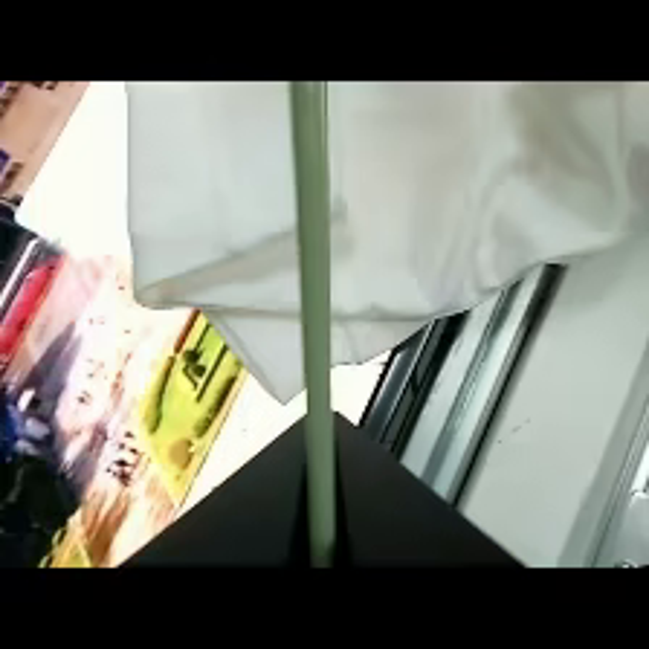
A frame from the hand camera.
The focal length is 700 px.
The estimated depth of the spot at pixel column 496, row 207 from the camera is 38.3 cm.
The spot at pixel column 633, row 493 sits 37.2 cm from the camera.
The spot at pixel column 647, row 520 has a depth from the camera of 36.7 cm.
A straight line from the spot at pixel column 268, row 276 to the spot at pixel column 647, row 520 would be 23.8 cm long.
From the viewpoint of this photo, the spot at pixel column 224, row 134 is 37.5 cm away.
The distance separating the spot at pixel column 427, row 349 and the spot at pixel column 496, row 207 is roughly 8.7 cm.
